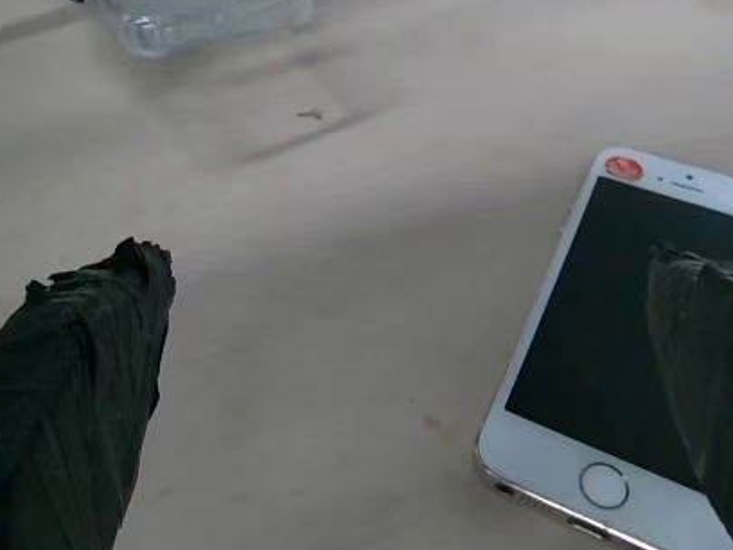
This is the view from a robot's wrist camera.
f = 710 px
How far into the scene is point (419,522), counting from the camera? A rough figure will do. Close to 6 inches.
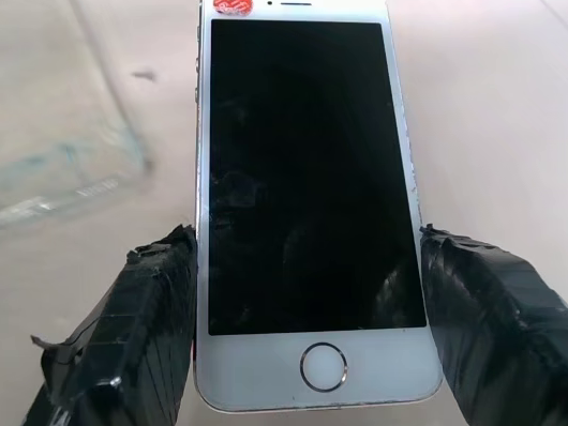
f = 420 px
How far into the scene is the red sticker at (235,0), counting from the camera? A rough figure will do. Close to 5 inches.
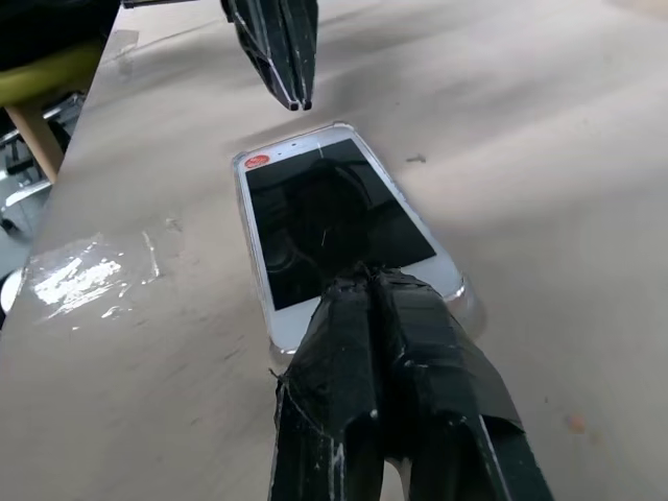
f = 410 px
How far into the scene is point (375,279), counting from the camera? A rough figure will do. Close to 3 inches.
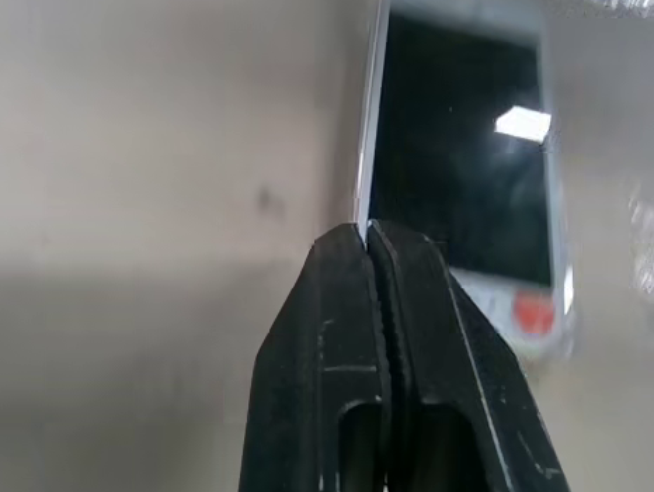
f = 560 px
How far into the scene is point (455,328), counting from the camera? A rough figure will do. Close to 3 inches.
